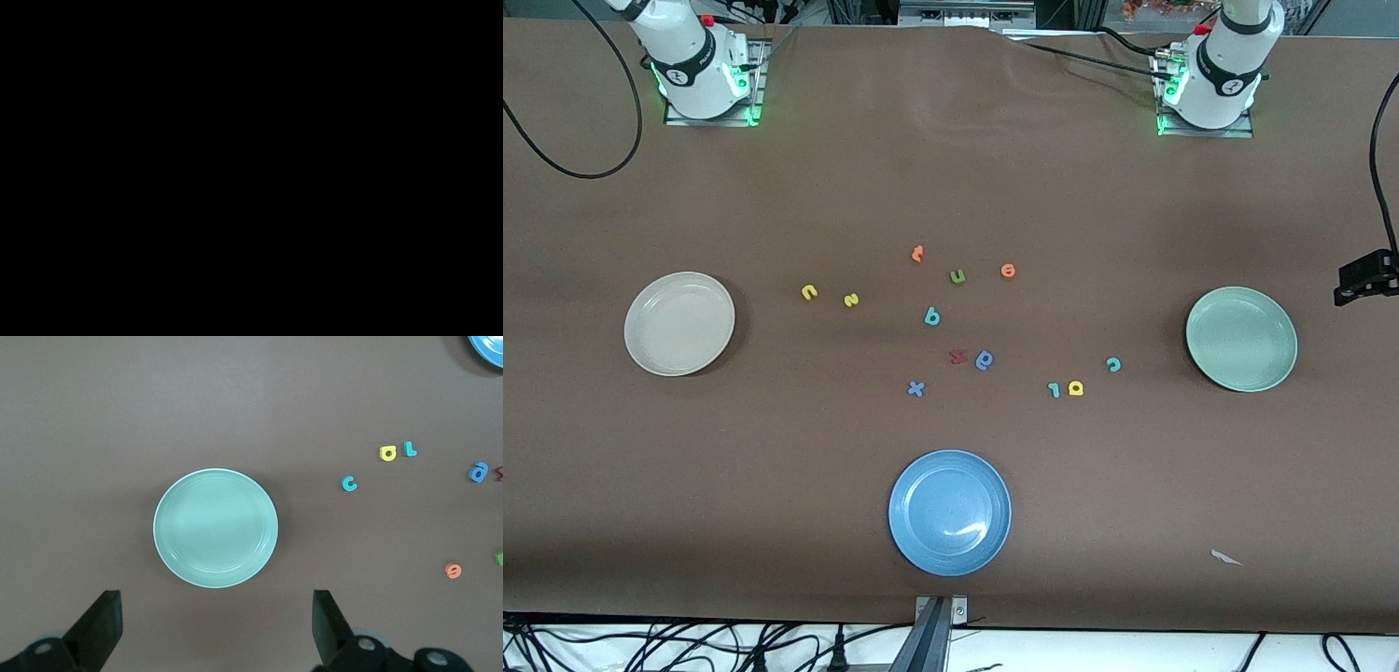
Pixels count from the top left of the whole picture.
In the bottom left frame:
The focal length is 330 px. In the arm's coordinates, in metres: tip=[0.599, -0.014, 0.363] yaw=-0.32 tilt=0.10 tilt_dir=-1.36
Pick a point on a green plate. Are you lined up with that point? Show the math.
Green plate: pixel (215, 528)
Where the gripper would land: (221, 475)
Error right in the image: about -0.012 m
Error up in the image: about -0.088 m
Image right, in the arm's axes = (cos(yaw), sin(yaw)) = (cos(-0.32), sin(-0.32)) = (0.949, -0.315)
Image up, in the arm's axes = (-sin(yaw), cos(yaw)) = (0.315, 0.949)
Move = error right * image right + error up * image up = -0.012 * (0.949, -0.315) + (-0.088) * (0.315, 0.949) = (-0.039, -0.080) m
New position = tip + move = (0.599, -0.014) + (-0.039, -0.080) = (0.560, -0.094) m
Distance to move = sqrt((-0.039)^2 + (-0.080)^2) = 0.089 m
Lined up (within 0.02 m)? 0.089 >= 0.02, so no
